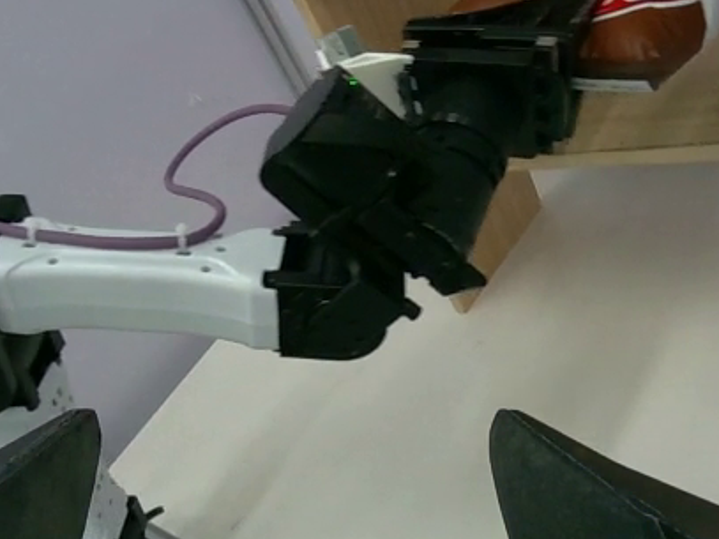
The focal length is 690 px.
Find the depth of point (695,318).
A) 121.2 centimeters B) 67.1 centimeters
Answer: B
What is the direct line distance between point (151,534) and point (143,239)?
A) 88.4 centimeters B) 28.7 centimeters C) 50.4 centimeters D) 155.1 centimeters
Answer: C
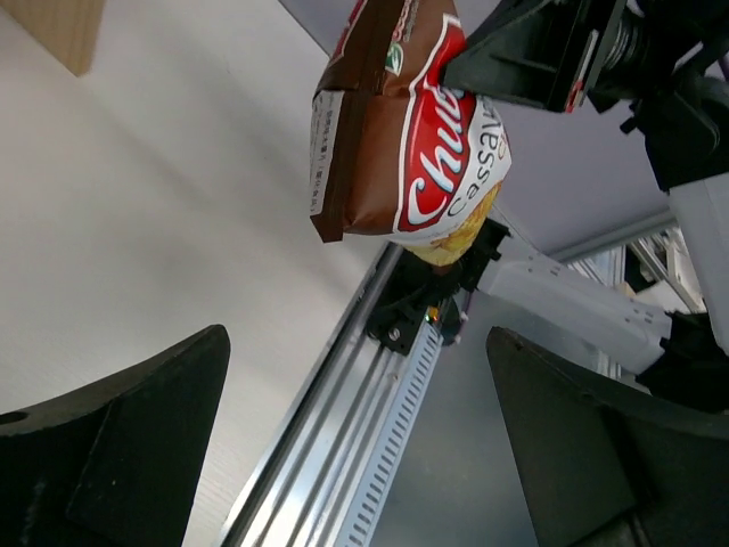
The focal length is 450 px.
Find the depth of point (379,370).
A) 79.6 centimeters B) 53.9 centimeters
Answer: B
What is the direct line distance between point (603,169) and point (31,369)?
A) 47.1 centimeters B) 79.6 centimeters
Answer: B
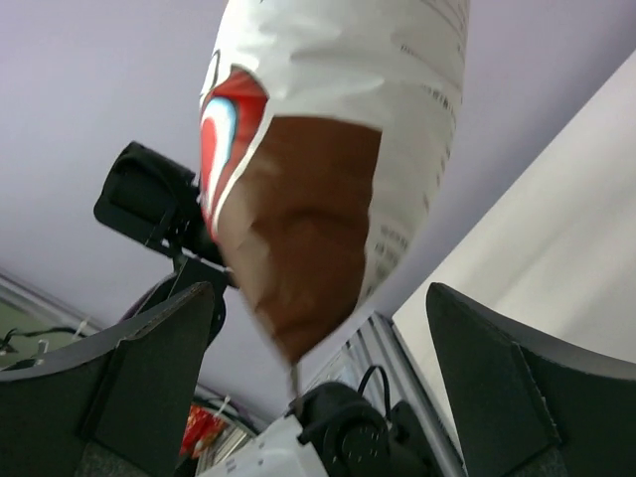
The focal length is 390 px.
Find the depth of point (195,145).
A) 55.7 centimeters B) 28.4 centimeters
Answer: A
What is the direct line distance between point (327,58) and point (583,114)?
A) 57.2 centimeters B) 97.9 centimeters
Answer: A
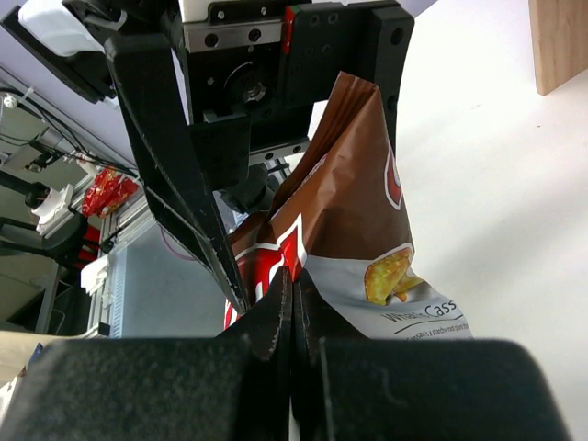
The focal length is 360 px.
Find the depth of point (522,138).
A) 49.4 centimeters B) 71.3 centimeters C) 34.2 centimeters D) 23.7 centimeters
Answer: A
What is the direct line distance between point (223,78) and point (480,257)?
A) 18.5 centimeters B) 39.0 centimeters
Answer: B
